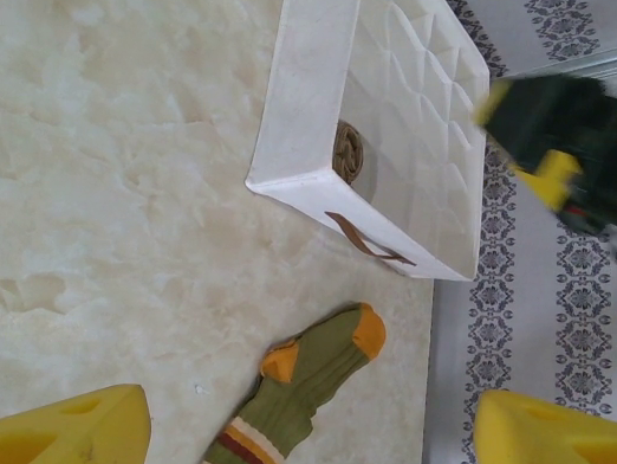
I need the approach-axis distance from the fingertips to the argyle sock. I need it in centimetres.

31.3

